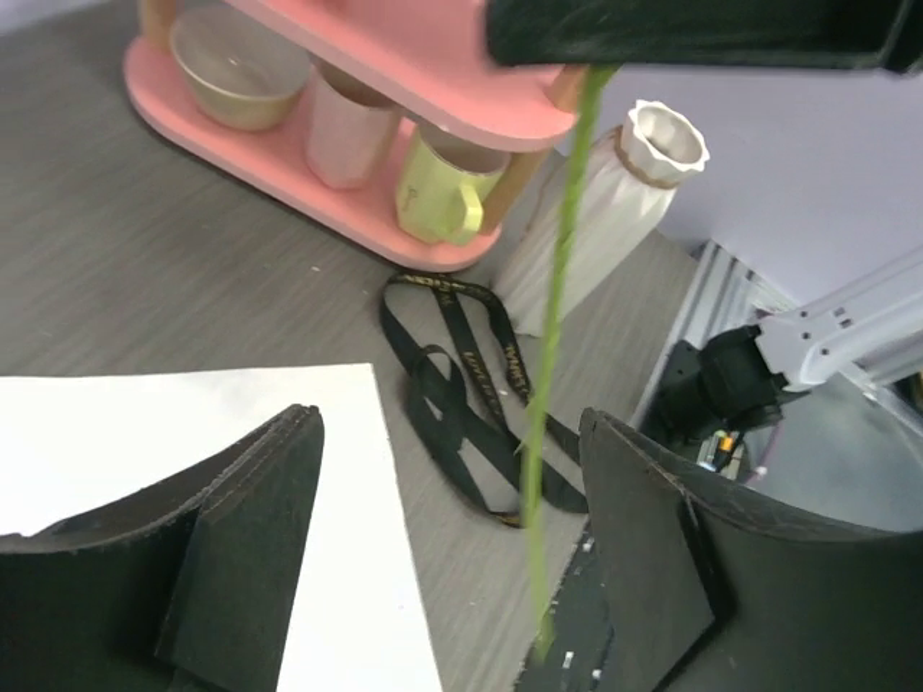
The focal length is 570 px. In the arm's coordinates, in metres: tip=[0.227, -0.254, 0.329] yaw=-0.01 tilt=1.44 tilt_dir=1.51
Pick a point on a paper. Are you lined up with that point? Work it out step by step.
Paper: pixel (84, 440)
Spot straight below the gripper: (303, 591)
Gap right in the picture: about -0.162 m
Gap up in the picture: about 0.088 m
Picture right, in the arm's axes = (cos(yaw), sin(yaw)) = (cos(-0.01), sin(-0.01)) = (1.000, -0.010)
Picture up, in the arm's axes = (-sin(yaw), cos(yaw)) = (0.010, 1.000)
Move = gap right * picture right + gap up * picture up = -0.162 * (1.000, -0.010) + 0.088 * (0.010, 1.000) = (-0.161, 0.090) m
Goal = tip + move = (0.227, -0.254) + (-0.161, 0.090) = (0.066, -0.164) m
Length of the move = sqrt((-0.161)^2 + 0.090^2) = 0.184 m
Lined up (within 0.02 m)? 0.184 >= 0.02, so no
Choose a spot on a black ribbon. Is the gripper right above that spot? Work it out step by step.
Black ribbon: pixel (443, 433)
Spot straight below the gripper: (303, 591)
Gap right in the picture: about 0.102 m
Gap up in the picture: about 0.133 m
Picture right, in the arm's axes = (cos(yaw), sin(yaw)) = (cos(-0.01), sin(-0.01)) = (1.000, -0.010)
Picture up, in the arm's axes = (-sin(yaw), cos(yaw)) = (0.010, 1.000)
Move = gap right * picture right + gap up * picture up = 0.102 * (1.000, -0.010) + 0.133 * (0.010, 1.000) = (0.103, 0.132) m
Goal = tip + move = (0.227, -0.254) + (0.103, 0.132) = (0.330, -0.122) m
Length of the move = sqrt(0.103^2 + 0.132^2) = 0.167 m
Lined up (within 0.02 m)? 0.167 >= 0.02, so no
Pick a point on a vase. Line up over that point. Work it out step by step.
Vase: pixel (642, 159)
Spot straight below the gripper: (303, 591)
Gap right in the picture: about 0.171 m
Gap up in the picture: about 0.261 m
Picture right, in the arm's axes = (cos(yaw), sin(yaw)) = (cos(-0.01), sin(-0.01)) = (1.000, -0.010)
Picture up, in the arm's axes = (-sin(yaw), cos(yaw)) = (0.010, 1.000)
Move = gap right * picture right + gap up * picture up = 0.171 * (1.000, -0.010) + 0.261 * (0.010, 1.000) = (0.174, 0.259) m
Goal = tip + move = (0.227, -0.254) + (0.174, 0.259) = (0.401, 0.005) m
Length of the move = sqrt(0.174^2 + 0.259^2) = 0.312 m
Lined up before the move (within 0.02 m)? 0.312 >= 0.02, so no
